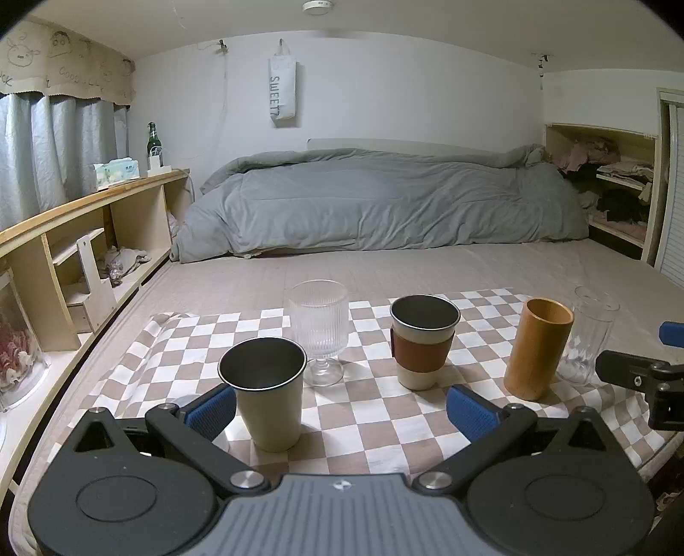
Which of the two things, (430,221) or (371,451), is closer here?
(371,451)

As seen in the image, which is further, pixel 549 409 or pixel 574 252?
pixel 574 252

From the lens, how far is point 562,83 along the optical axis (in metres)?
1.097

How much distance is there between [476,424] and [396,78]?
1593 mm

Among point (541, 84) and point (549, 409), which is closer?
point (549, 409)

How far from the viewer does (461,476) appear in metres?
0.062

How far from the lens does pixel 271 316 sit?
0.564 meters

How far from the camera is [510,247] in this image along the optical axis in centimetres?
116.2

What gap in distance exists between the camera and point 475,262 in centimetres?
101.2

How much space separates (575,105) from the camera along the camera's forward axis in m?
1.093

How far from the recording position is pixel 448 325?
14.69 inches

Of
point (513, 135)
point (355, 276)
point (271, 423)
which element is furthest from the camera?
point (513, 135)

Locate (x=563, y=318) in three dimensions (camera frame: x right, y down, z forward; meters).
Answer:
(0.282, 0.009, 0.333)

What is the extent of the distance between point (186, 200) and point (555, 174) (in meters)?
1.872

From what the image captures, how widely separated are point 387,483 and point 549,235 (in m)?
1.520

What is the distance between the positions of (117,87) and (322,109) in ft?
3.160

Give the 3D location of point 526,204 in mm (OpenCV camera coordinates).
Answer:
(853, -492, 1232)

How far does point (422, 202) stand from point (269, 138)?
73.1 centimetres

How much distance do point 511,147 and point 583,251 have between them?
2.396 feet

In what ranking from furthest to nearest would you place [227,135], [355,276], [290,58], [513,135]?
1. [513,135]
2. [227,135]
3. [290,58]
4. [355,276]

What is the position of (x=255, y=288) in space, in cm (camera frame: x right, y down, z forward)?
(-23.1, -6.4, 85.3)

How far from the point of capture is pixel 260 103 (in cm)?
117.2

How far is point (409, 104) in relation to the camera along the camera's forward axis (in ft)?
4.172
